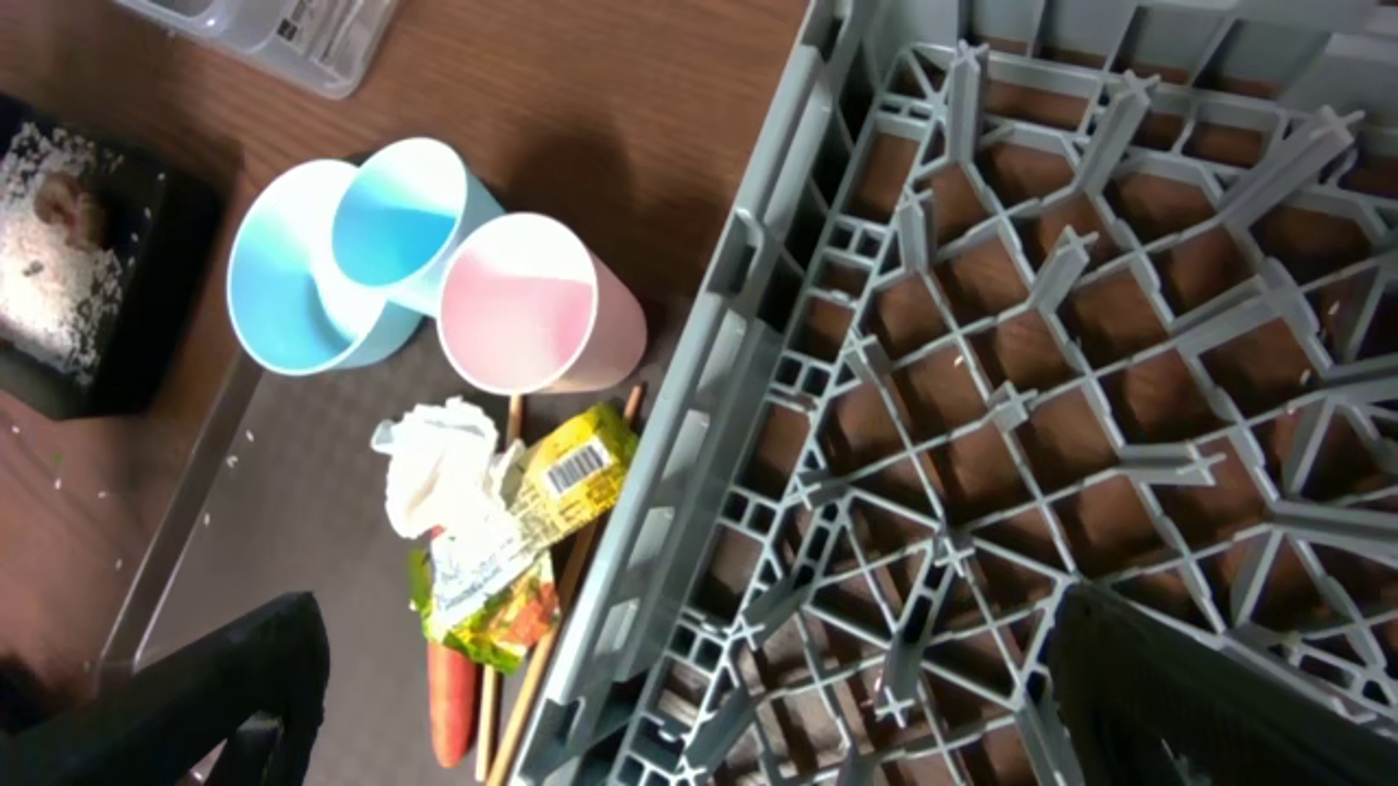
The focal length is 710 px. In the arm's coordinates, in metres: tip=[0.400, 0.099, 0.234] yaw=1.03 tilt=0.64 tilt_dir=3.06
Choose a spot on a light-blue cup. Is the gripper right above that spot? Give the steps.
Light-blue cup: pixel (416, 204)
Going straight down, the gripper lands at: (859, 540)
Error right in the picture ~ -0.205 m
Error up in the picture ~ 0.161 m
Picture right, in the arm's axes = (cos(yaw), sin(yaw)) = (cos(1.03), sin(1.03)) = (0.515, 0.857)
Picture up, in the arm's axes = (-sin(yaw), cos(yaw)) = (-0.857, 0.515)
Move = error right * picture right + error up * picture up = -0.205 * (0.515, 0.857) + 0.161 * (-0.857, 0.515) = (-0.244, -0.093) m
New position = tip + move = (0.400, 0.099) + (-0.244, -0.093) = (0.156, 0.006) m
Length of the move = sqrt((-0.244)**2 + (-0.093)**2) = 0.261 m
Lined up (within 0.02 m)? 0.261 >= 0.02, so no
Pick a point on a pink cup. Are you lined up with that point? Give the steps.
Pink cup: pixel (540, 324)
Going straight down, the gripper lands at: (859, 540)
Error right in the picture ~ -0.143 m
Error up in the picture ~ 0.100 m
Picture right, in the arm's axes = (cos(yaw), sin(yaw)) = (cos(1.03), sin(1.03)) = (0.515, 0.857)
Picture up, in the arm's axes = (-sin(yaw), cos(yaw)) = (-0.857, 0.515)
Move = error right * picture right + error up * picture up = -0.143 * (0.515, 0.857) + 0.100 * (-0.857, 0.515) = (-0.159, -0.071) m
New position = tip + move = (0.400, 0.099) + (-0.159, -0.071) = (0.241, 0.028) m
Length of the move = sqrt((-0.159)**2 + (-0.071)**2) = 0.174 m
Lined up (within 0.02 m)? 0.174 >= 0.02, so no
